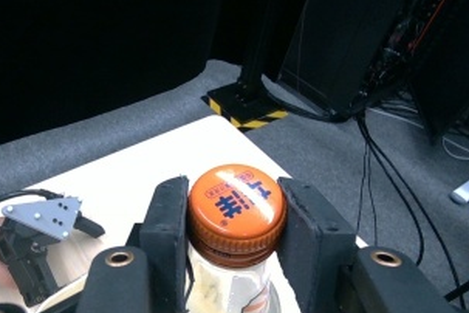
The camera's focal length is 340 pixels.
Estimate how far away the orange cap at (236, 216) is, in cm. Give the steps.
Physical span ≈ 2.9 cm
Opposite edges: (236, 165), (236, 267)
Apparent span = 267 − 165 = 102 px
Depth = focal length × physical span ÷ apparent span = 340 × 2.9 ÷ 102 = 9.7 cm
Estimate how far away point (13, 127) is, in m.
1.23
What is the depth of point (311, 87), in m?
1.78
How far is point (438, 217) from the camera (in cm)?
138.7
